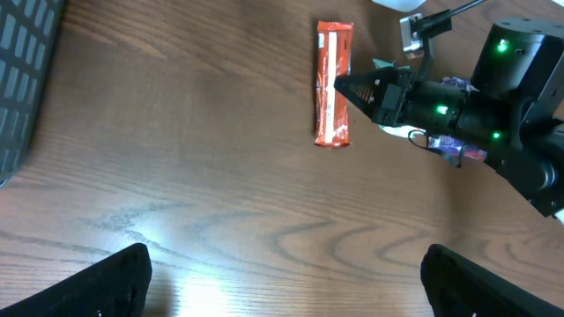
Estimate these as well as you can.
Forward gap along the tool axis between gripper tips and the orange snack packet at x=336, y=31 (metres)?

That'd be 0.37 metres.

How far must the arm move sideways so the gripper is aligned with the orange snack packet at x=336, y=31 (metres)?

Looks like 0.07 metres to the right.

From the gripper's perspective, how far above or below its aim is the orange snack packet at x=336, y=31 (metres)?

Offset is 0.06 metres up.

